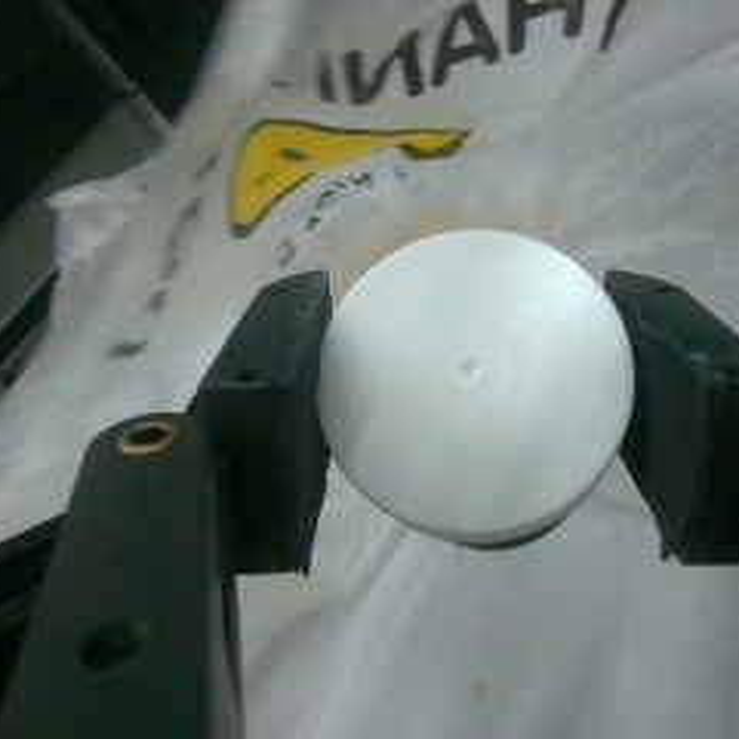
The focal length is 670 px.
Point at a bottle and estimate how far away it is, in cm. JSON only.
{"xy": [475, 386], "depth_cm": 9.4}
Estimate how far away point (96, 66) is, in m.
1.513
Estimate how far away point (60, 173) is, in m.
1.551
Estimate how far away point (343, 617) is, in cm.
22.5
